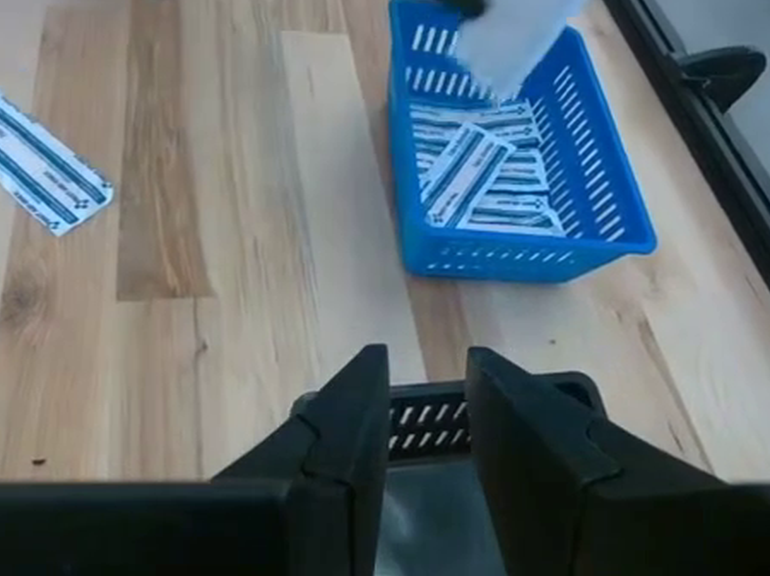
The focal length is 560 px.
The blue basket seen at 598,202 is on the left or the right of the end effector? right
Along the tool's pointing axis, how far past the tip is the blue basket seen at 598,202 in cm? 17.8 centimetres
